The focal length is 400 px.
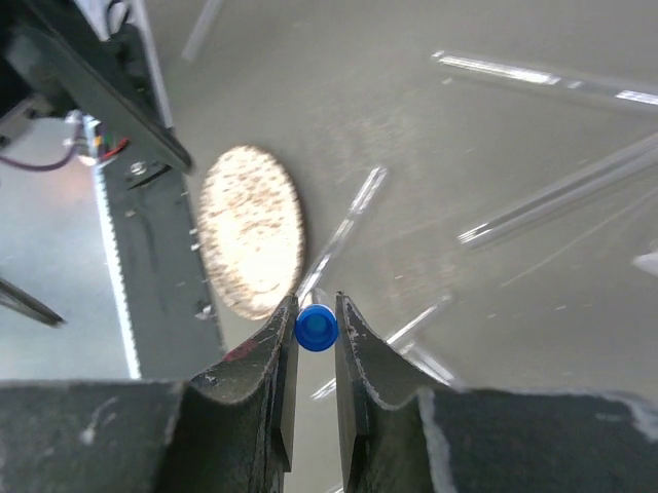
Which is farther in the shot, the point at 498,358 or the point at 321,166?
the point at 321,166

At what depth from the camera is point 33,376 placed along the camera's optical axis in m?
0.514

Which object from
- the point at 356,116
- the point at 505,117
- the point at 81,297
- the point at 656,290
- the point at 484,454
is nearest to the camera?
the point at 484,454

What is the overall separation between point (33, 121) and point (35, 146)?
431mm

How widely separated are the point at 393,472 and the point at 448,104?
33.5 cm

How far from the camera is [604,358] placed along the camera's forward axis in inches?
10.96

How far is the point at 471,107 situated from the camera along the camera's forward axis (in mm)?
326

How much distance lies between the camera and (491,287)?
31.1 cm

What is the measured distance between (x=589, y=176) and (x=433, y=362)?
182 mm

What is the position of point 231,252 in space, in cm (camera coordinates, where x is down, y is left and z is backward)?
(0.2, 9.7, -40.4)

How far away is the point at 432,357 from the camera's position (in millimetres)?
325

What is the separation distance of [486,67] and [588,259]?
0.556ft

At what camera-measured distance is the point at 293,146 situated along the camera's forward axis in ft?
1.279

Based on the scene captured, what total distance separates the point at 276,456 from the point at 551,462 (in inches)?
1.90

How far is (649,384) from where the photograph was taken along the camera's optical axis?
267 millimetres

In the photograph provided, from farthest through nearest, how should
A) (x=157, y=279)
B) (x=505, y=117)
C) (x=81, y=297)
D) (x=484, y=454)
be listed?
(x=81, y=297) → (x=157, y=279) → (x=505, y=117) → (x=484, y=454)

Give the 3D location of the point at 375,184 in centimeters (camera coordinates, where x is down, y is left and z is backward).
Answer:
(-5.8, -4.1, -35.4)

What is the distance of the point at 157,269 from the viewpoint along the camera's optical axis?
444 mm

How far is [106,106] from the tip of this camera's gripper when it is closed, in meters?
0.141

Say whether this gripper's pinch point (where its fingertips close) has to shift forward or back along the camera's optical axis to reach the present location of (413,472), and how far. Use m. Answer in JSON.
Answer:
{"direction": "back", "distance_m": 0.112}

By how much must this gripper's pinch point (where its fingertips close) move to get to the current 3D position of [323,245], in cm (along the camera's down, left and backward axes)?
(-2.4, 0.1, -22.1)

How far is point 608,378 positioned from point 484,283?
4.04 inches

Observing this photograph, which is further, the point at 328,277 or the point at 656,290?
the point at 328,277

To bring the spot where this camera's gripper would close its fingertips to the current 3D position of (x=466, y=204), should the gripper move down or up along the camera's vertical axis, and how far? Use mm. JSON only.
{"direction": "up", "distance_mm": 56}

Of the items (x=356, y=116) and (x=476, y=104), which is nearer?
(x=476, y=104)

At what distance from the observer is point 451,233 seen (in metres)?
0.326

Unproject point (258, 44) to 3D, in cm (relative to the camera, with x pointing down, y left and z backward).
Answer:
(-21.3, 7.3, -41.5)
